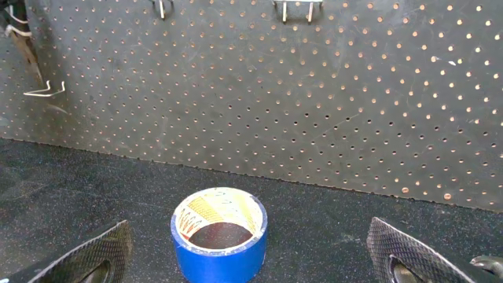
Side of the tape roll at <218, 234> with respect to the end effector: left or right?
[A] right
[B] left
B
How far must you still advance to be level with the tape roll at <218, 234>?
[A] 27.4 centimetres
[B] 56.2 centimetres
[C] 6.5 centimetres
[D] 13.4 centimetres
D
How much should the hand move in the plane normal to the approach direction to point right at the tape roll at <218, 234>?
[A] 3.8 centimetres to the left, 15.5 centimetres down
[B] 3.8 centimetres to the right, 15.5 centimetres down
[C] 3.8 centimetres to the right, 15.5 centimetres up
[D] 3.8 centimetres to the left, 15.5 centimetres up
A
